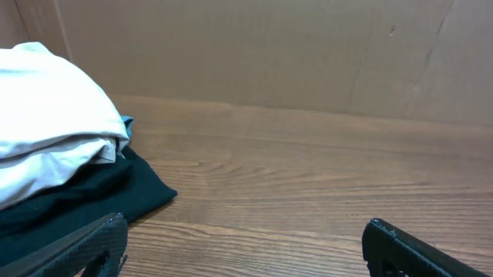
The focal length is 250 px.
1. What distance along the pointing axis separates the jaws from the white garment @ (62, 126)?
Approximately 15.0 cm.
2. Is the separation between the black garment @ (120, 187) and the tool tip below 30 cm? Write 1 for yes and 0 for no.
1
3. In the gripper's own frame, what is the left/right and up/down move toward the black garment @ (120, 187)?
14.8 cm to the left; 10.7 cm down.
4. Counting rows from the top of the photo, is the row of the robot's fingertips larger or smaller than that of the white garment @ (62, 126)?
Larger.
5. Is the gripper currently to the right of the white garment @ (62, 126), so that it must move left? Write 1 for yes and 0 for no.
1
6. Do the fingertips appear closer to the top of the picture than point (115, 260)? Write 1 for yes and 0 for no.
1.
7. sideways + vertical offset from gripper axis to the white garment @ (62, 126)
17.9 cm to the left; 2.3 cm down.
